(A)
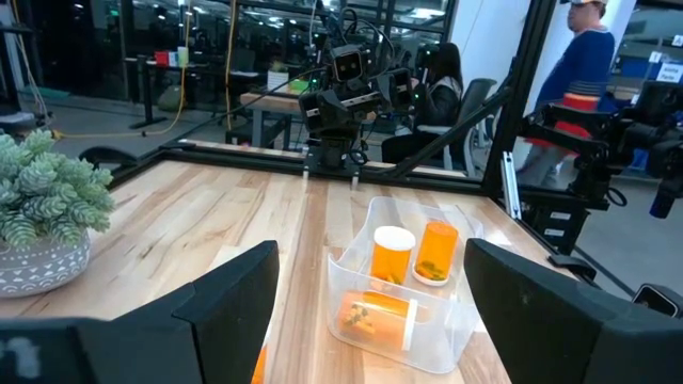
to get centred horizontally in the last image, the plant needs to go right.
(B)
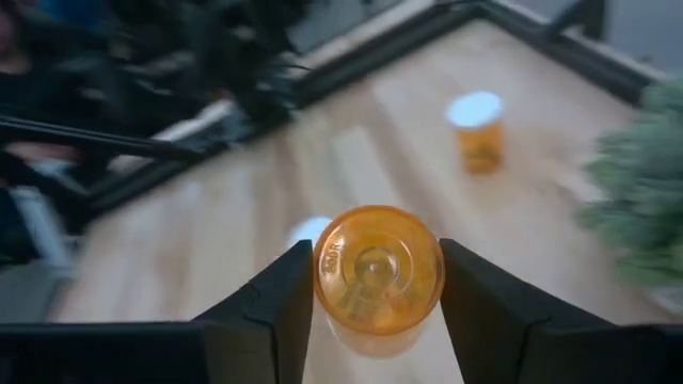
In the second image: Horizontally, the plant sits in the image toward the right.
